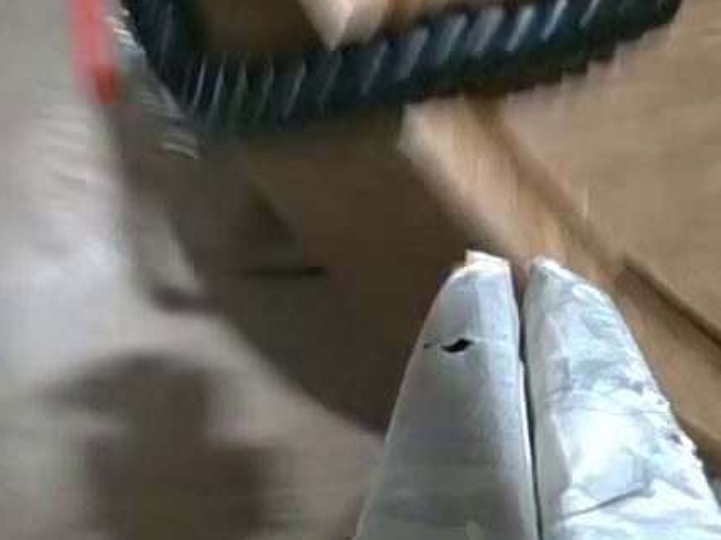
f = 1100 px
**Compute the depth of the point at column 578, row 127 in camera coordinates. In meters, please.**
0.213 m

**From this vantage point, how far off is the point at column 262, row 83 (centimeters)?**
20.2 cm

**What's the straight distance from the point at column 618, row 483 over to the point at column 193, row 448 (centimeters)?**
71.1 cm

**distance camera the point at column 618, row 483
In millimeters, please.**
95 mm

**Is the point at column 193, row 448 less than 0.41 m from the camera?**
no

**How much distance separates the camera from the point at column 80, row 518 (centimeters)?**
76.3 cm

